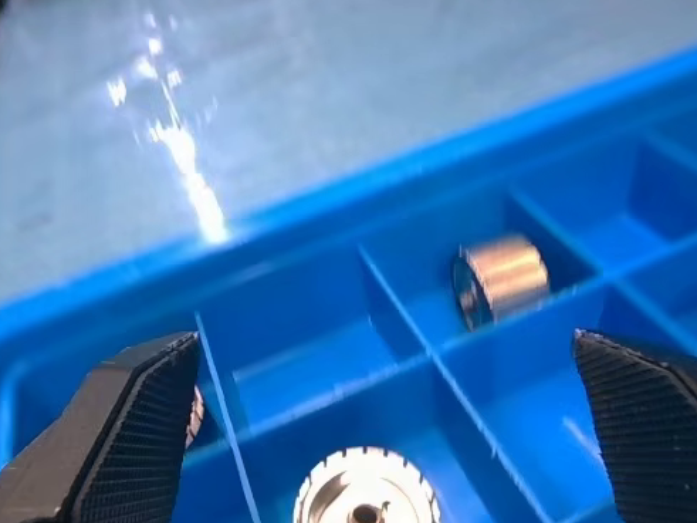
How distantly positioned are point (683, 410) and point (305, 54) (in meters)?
0.391

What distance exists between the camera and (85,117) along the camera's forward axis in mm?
399

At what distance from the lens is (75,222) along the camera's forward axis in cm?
30.4

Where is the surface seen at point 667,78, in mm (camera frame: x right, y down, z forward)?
(110, -63, 202)

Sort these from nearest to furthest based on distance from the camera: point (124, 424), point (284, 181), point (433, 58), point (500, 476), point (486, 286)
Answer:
point (124, 424) < point (500, 476) < point (486, 286) < point (284, 181) < point (433, 58)

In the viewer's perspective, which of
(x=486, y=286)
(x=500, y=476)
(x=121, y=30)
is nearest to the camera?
(x=500, y=476)

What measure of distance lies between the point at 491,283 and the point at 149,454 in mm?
121

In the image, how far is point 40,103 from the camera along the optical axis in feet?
1.419

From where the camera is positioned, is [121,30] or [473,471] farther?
[121,30]

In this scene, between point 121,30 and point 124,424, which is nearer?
point 124,424

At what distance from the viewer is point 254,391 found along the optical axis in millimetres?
185

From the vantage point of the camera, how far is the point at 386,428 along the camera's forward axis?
16.0 centimetres

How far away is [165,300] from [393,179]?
7.8cm

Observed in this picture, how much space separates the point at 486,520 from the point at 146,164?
27.8cm

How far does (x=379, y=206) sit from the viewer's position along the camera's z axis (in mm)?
177

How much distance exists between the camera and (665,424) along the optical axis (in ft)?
0.256

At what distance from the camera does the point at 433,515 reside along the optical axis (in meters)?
0.136

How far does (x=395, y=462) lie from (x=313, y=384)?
47 millimetres

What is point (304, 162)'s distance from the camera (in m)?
0.313

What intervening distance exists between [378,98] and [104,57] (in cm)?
26.9

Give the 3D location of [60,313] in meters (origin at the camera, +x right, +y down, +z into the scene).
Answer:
(-0.080, 0.014, 0.152)

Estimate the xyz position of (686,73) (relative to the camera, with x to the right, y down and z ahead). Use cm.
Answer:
(11.8, -6.5, 20.3)
